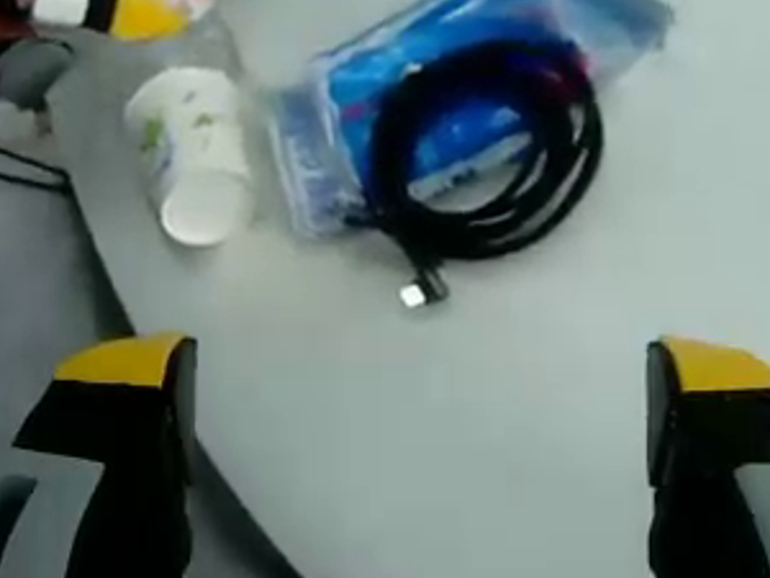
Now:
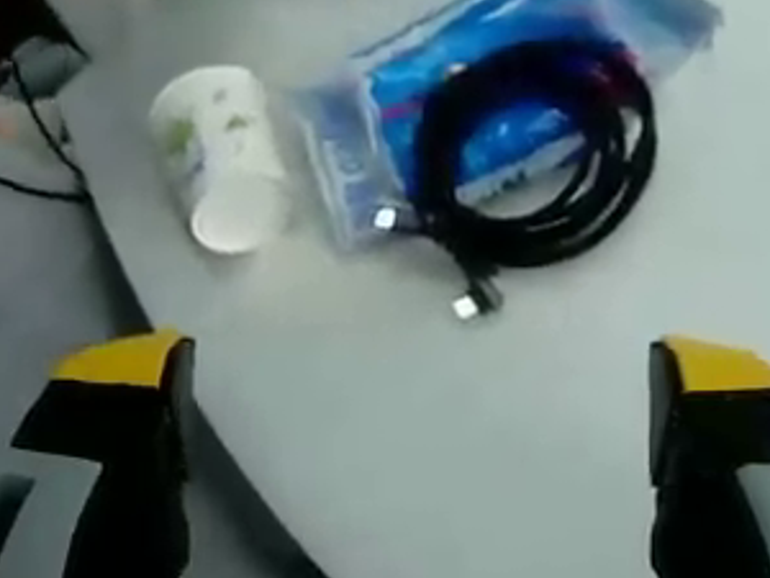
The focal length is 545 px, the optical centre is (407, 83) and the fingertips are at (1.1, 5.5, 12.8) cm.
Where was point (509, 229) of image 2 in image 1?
[457, 223]
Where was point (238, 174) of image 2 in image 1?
[204, 170]
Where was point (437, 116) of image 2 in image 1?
[392, 116]
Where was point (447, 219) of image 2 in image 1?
[397, 213]
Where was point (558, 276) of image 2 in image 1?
[505, 268]
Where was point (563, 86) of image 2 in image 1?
[514, 85]
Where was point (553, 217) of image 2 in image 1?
[499, 211]
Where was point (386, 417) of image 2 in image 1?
[341, 402]
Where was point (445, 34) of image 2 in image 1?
[405, 35]
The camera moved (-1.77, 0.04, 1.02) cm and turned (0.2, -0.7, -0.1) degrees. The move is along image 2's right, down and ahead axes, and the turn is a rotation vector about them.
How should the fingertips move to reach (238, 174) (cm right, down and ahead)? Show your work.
Match in image 1: (204, 170)
Lens distortion: too large to triangulate
Estimated depth ~ 23.6 cm
Right of the camera ~ -7.6 cm
Down from the camera ~ 4.1 cm
Offset = (right, down, depth) - fingertips = (-7.6, 4.1, 23.6) - (1.1, 5.5, 12.8) = (-8.7, -1.4, 10.8) cm
Between the fingers? no
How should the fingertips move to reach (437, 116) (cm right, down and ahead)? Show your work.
Match in image 1: (392, 116)
Lens distortion: small
Without the rotation = (392, 116) rotated by (-0.2, 0.7, 0.1) degrees = (399, 118)
Disparity in x = 399 - 437 = -38 px
Pixels from centre = 399 - 407 = -8 px
Depth = (focal length * move right - pixels from centre * move ahead) / disparity = (545 * (-1.77) - (-8) * 1.02) / (-38) = (-964.65 - (-8.16)) / (-38) = -956.49 / (-38) = 25.2 cm
Right of the camera = (x - centre x) * depth / focal length = (437 - 407) * 25.2 / 545 = 1.4 cm
Down from the camera = (y - centre y) * depth / focal length = (116 - 83) * 25.2 / 545 = 1.5 cm
Offset = (right, down, depth) - fingertips = (1.4, 1.5, 25.2) - (1.1, 5.5, 12.8) = (0.3, -4.0, 12.4) cm
Between the fingers? no
